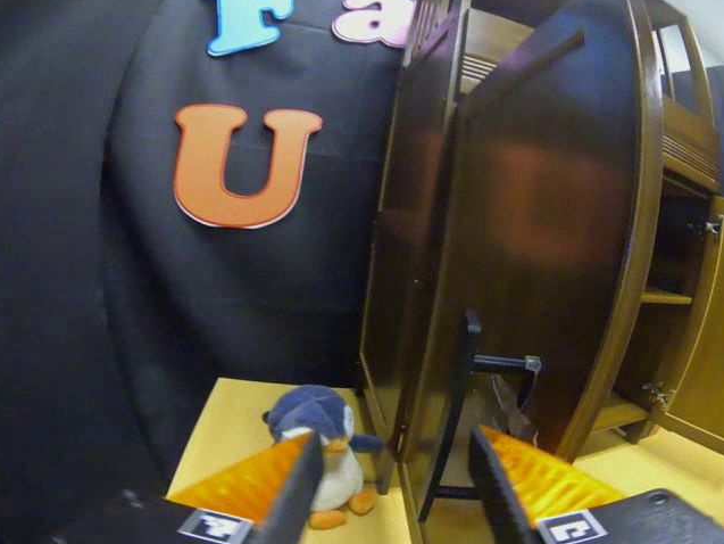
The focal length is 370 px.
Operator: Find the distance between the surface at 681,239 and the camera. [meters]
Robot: About 0.49 meters.
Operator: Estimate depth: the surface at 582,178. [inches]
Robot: Depth: 6 inches.
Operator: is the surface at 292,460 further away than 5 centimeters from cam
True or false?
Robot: True.
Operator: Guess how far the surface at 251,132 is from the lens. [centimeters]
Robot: It's roughly 70 centimeters from the lens.
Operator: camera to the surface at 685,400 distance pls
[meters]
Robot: It's about 0.43 meters away.
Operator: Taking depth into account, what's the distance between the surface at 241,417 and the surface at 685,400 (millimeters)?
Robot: 830 millimeters or so.
